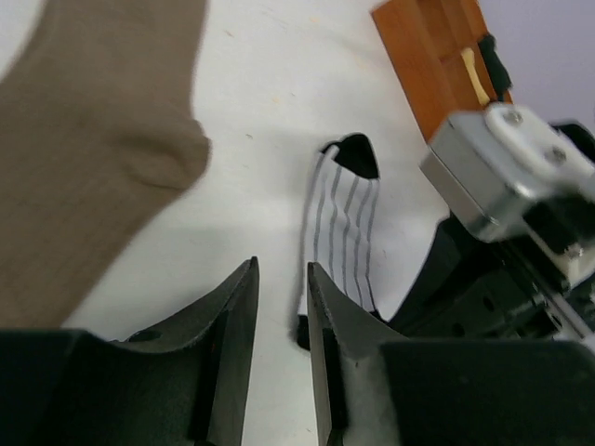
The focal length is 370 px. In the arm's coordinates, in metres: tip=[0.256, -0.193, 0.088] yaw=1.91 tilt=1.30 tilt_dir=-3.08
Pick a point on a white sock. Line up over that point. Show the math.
White sock: pixel (346, 180)
Going straight down, the gripper lands at: (189, 286)
Error right in the image ≈ 0.136 m
Error up in the image ≈ 0.107 m
Image right, in the arm's axes = (cos(yaw), sin(yaw)) = (cos(1.91), sin(1.91)) = (-0.333, 0.943)
Image up, in the arm's axes = (-sin(yaw), cos(yaw)) = (-0.943, -0.333)
Move = error right × image right + error up × image up = 0.136 × (-0.333, 0.943) + 0.107 × (-0.943, -0.333) = (-0.146, 0.093) m
New position = tip + move = (0.256, -0.193) + (-0.146, 0.093) = (0.110, -0.100) m
Length of the move = √((-0.146)² + 0.093²) = 0.173 m
Lined up before the move (within 0.02 m)? 0.173 ≥ 0.02, so no
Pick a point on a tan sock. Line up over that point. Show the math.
Tan sock: pixel (104, 144)
Going straight down, the gripper lands at: (189, 286)
Error right in the image ≈ -0.058 m
Error up in the image ≈ 0.062 m
Image right, in the arm's axes = (cos(yaw), sin(yaw)) = (cos(1.91), sin(1.91)) = (-0.333, 0.943)
Image up, in the arm's axes = (-sin(yaw), cos(yaw)) = (-0.943, -0.333)
Move = error right × image right + error up × image up = -0.058 × (-0.333, 0.943) + 0.062 × (-0.943, -0.333) = (-0.039, -0.075) m
New position = tip + move = (0.256, -0.193) + (-0.039, -0.075) = (0.217, -0.268) m
Length of the move = √((-0.039)² + (-0.075)²) = 0.085 m
Lined up before the move (within 0.02 m)? 0.085 ≥ 0.02, so no
